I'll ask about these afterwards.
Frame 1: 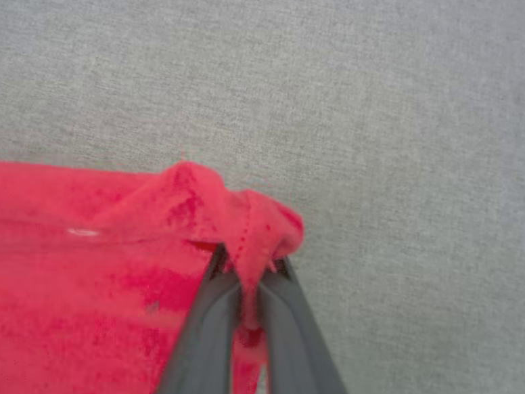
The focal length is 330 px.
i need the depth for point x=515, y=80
Approximately 0.215 meters.
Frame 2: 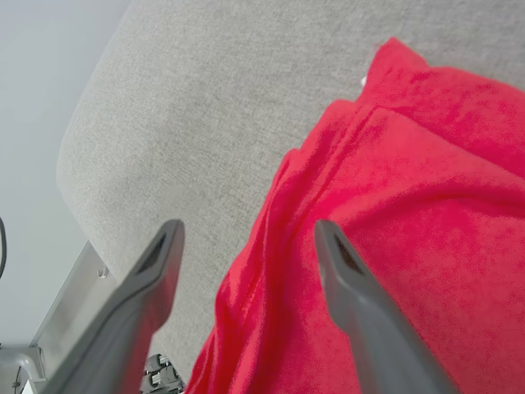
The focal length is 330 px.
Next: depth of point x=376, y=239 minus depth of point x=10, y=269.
Approximately -0.694 meters.
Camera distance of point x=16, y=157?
Approximately 0.670 meters.
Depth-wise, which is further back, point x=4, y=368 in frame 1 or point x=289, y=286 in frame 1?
Point x=4, y=368 in frame 1.
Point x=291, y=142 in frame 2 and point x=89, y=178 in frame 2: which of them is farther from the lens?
Point x=89, y=178 in frame 2.
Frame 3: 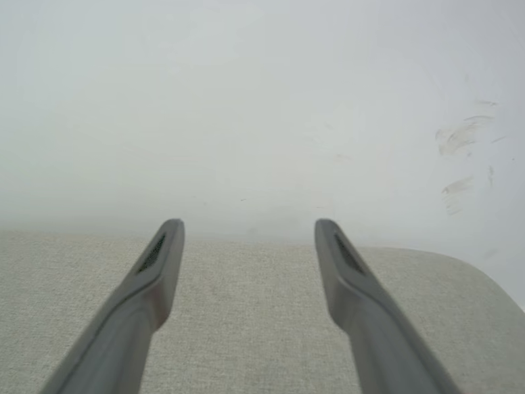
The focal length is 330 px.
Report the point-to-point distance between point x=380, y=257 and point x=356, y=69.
Approximately 0.274 meters.
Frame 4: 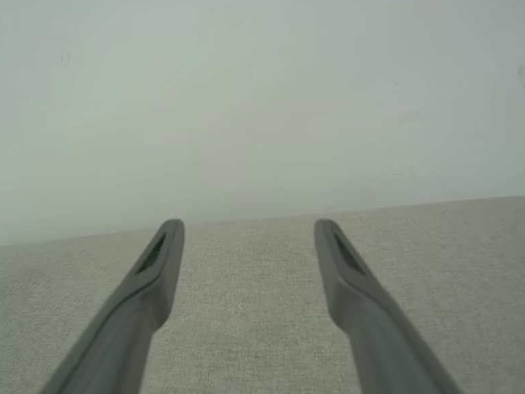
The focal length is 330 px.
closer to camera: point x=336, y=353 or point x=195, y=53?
Point x=336, y=353.
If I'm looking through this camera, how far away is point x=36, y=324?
Approximately 0.308 meters.
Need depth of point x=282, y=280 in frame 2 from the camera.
Approximately 0.145 meters.
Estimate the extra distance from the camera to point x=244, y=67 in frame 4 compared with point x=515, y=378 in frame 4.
Approximately 0.319 meters.
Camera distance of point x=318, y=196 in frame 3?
Approximately 0.602 meters.
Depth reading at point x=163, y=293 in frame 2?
Approximately 0.083 meters.
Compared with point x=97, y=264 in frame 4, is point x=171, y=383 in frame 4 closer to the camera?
Yep.
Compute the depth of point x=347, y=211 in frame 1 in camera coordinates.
Approximately 0.181 meters.
